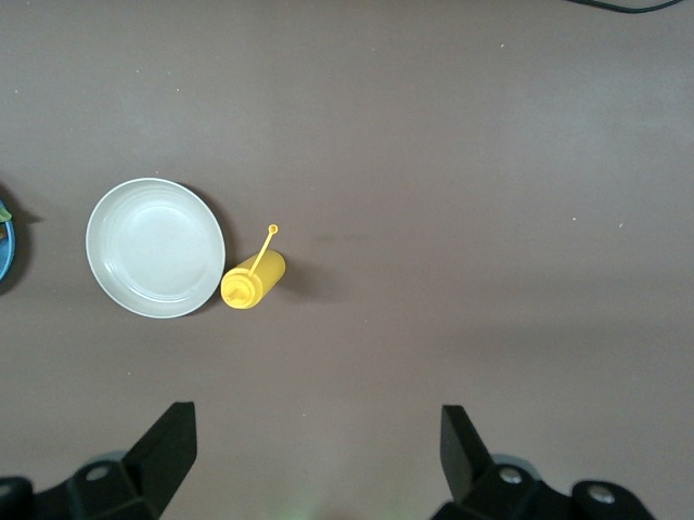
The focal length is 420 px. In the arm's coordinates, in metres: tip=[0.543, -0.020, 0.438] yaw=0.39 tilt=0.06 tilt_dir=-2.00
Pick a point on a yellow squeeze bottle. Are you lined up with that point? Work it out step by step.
Yellow squeeze bottle: at (246, 284)
Going straight down, the gripper lands at: (353, 254)
Offset right in the picture: about -0.111 m
Offset up in the picture: about -0.010 m
Picture right, in the arm's axes = (cos(yaw), sin(yaw)) = (cos(0.39), sin(0.39)) = (0.925, 0.380)
Picture up, in the arm's axes = (-sin(yaw), cos(yaw)) = (-0.380, 0.925)
Move = offset right * picture right + offset up * picture up = -0.111 * (0.925, 0.380) + (-0.010) * (-0.380, 0.925) = (-0.099, -0.051) m
New position = tip + move = (0.543, -0.020) + (-0.099, -0.051) = (0.444, -0.071) m
Length of the move = sqrt((-0.099)^2 + (-0.051)^2) = 0.111 m
Lined up (within 0.02 m)? 0.111 >= 0.02, so no
